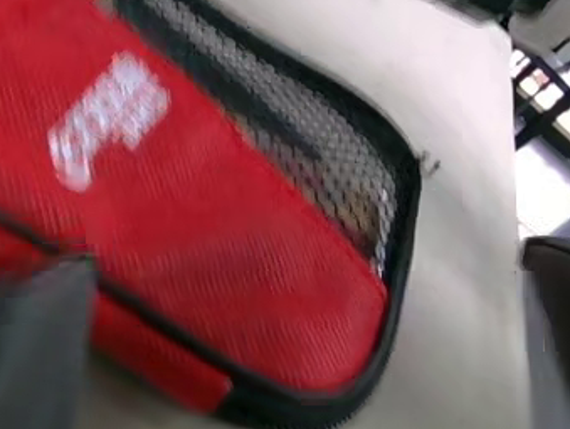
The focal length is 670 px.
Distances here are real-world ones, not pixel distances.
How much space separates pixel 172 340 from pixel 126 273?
0.02 meters

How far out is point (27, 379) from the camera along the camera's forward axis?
7.1cm

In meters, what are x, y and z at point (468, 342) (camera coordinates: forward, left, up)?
(0.238, -0.064, -0.045)

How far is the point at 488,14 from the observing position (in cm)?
19.5

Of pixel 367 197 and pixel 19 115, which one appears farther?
pixel 367 197

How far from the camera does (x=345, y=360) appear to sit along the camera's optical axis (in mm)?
150

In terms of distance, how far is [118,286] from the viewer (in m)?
0.12

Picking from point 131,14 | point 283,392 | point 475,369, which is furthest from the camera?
point 475,369

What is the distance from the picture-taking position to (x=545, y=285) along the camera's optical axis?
0.11m

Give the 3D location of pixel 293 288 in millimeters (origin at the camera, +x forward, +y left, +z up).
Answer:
(151, -2, -17)

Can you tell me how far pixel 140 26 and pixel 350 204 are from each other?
0.255ft

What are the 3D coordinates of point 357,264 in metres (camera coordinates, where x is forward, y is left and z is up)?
(0.170, -0.018, -0.013)

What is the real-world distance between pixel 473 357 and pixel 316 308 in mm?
104

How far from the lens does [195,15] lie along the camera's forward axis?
0.653 ft

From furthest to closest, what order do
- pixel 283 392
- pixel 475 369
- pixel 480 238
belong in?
1. pixel 480 238
2. pixel 475 369
3. pixel 283 392

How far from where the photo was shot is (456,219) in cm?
29.4

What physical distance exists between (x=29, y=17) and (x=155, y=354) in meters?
0.09

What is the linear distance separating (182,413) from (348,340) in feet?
0.14

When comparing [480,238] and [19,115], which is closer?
[19,115]

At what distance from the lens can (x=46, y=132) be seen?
0.13 metres

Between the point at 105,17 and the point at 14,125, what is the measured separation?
0.05m

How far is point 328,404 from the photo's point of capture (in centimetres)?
14.1

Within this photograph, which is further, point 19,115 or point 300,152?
point 300,152
